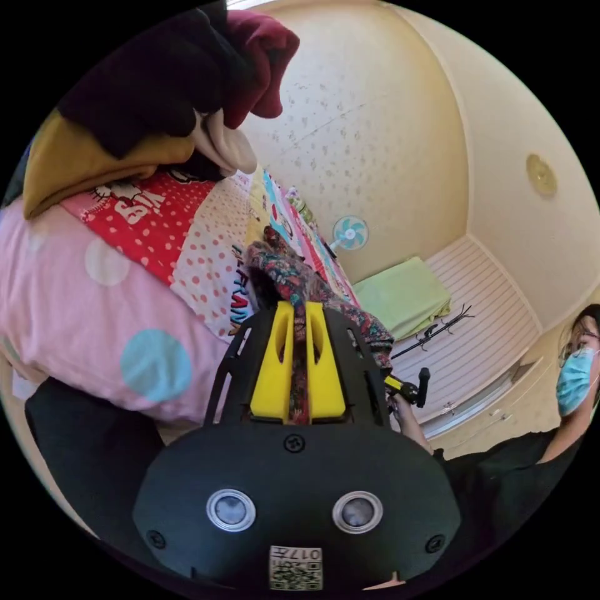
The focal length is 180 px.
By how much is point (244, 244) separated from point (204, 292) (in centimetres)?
18.5

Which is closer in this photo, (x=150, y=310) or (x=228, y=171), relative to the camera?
(x=150, y=310)

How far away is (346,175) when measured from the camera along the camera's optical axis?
1.455 m

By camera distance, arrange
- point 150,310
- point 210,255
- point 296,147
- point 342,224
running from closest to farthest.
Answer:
1. point 150,310
2. point 210,255
3. point 296,147
4. point 342,224

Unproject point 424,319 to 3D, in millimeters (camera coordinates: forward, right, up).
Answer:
(2176, 1729, -178)

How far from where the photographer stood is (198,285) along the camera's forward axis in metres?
0.201

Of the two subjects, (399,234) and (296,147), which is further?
(399,234)

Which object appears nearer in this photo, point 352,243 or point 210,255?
point 210,255

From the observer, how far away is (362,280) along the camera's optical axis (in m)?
2.748

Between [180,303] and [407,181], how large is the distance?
2380mm

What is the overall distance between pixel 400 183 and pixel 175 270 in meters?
2.303

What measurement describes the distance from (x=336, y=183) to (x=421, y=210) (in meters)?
1.289

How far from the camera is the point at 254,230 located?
43.1 centimetres

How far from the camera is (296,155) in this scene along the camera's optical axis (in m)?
1.236

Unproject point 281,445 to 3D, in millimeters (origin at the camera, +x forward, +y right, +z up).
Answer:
(46, -7, -44)

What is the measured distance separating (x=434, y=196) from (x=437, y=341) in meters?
2.041

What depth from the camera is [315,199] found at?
1620mm

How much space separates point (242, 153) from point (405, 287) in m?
2.609

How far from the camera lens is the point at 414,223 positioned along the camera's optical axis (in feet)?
6.562

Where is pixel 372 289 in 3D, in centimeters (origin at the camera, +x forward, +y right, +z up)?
(258.0, 105.8, 27.8)

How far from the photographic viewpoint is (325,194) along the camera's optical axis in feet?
5.210

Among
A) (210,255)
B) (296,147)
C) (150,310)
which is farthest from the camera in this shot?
(296,147)

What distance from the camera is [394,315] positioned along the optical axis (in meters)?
2.297
